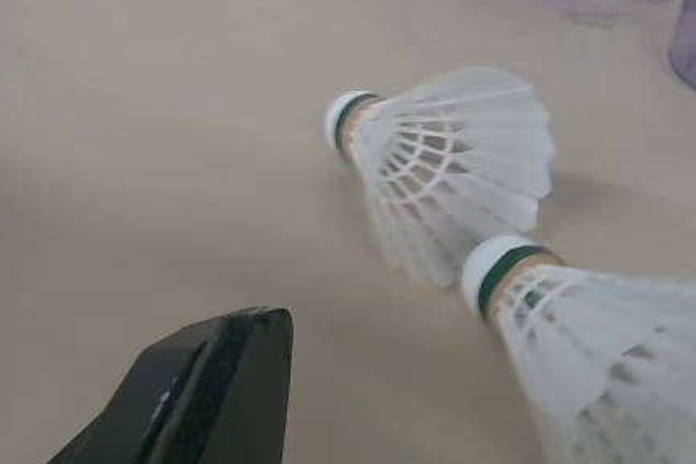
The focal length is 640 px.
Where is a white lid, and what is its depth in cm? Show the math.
Position in the image: (494, 249)
Endpoints: (464, 296), (515, 236)
Size in pixels = sqrt((515 - 464)^2 + (296 - 236)^2) = 79 px
Physical size ≈ 2.3 cm
Depth = focal length * physical size / size in pixels = 640 * 2.3 / 79 = 18.6 cm
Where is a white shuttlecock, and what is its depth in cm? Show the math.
Position in the image: (450, 156)
Endpoints: (367, 204), (545, 114)
Size in pixels = sqrt((545 - 367)^2 + (204 - 114)^2) = 199 px
Physical size ≈ 6.5 cm
Depth = focal length * physical size / size in pixels = 640 * 6.5 / 199 = 20.9 cm
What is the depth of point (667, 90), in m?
0.294
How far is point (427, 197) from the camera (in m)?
0.197
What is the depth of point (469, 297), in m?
0.186
